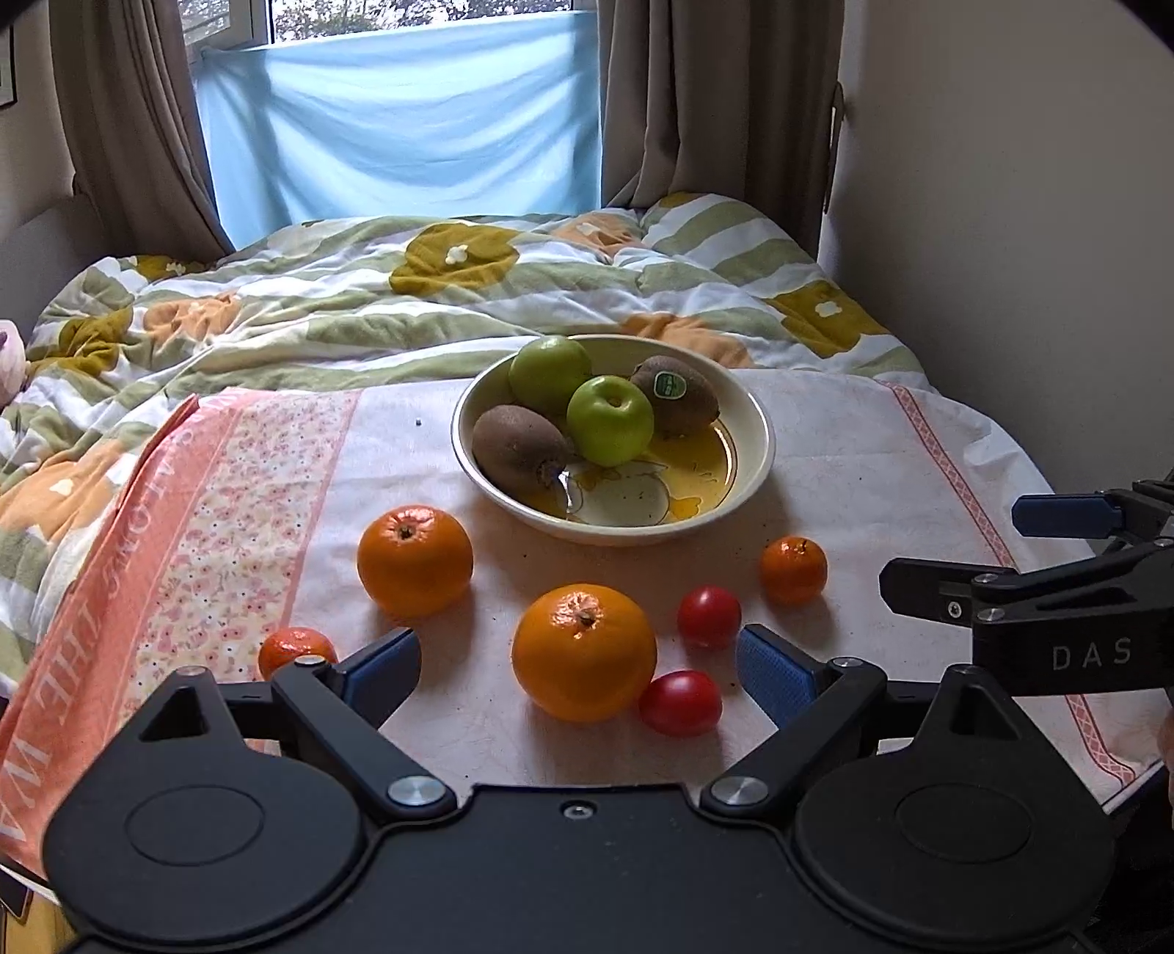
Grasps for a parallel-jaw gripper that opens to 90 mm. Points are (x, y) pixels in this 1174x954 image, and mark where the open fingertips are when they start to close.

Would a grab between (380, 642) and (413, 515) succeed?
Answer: Yes

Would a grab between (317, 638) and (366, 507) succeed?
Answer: No

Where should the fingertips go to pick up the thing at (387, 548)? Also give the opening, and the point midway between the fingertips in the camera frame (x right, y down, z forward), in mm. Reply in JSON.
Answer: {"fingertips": [[348, 599], [492, 548]], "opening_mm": 81, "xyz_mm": [-81, 33, 272]}

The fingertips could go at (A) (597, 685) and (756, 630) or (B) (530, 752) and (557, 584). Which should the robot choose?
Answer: B

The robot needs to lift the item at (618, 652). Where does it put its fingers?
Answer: [[528, 727], [656, 627]]

